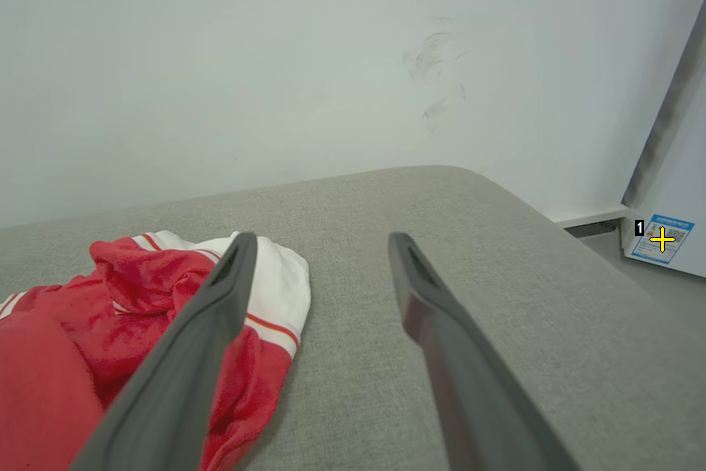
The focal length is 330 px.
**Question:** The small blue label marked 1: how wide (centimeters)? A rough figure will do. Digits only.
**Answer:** 8

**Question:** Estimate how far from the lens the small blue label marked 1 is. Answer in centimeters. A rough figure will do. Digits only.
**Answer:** 64

